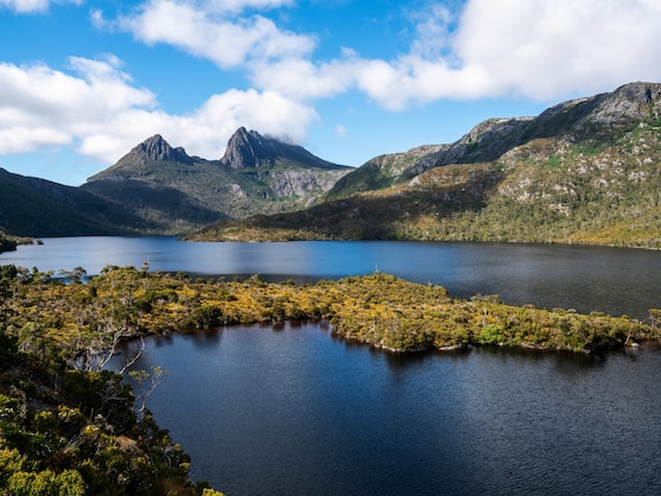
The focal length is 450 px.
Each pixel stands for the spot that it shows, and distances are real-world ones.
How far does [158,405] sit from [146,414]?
14028 mm

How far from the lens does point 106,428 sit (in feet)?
144

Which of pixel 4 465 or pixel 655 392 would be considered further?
pixel 655 392

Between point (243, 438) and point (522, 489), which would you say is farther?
point (243, 438)

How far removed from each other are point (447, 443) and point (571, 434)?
58.8ft

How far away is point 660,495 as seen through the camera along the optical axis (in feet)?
161

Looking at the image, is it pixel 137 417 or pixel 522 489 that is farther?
pixel 137 417

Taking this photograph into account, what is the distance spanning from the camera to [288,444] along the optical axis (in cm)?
6023

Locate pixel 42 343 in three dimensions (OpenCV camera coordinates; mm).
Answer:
(-40188, 13296, 63091)

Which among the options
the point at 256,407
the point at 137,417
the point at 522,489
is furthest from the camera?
the point at 256,407

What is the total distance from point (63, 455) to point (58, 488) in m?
7.78

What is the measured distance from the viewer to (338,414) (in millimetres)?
69818

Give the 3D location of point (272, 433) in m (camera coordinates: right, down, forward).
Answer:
(-8.11, 25.90, 63.14)

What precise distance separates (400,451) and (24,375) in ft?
147

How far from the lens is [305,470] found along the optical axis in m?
54.3

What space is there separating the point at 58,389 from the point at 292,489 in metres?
28.1

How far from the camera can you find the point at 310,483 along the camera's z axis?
51730mm

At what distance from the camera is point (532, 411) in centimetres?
7034

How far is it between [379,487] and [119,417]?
103 ft

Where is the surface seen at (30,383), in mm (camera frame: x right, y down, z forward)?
(-30391, 13742, 45827)

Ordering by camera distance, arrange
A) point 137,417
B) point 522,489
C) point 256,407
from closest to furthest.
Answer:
point 522,489 → point 137,417 → point 256,407

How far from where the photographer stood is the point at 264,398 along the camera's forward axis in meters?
76.7

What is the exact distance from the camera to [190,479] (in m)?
48.2
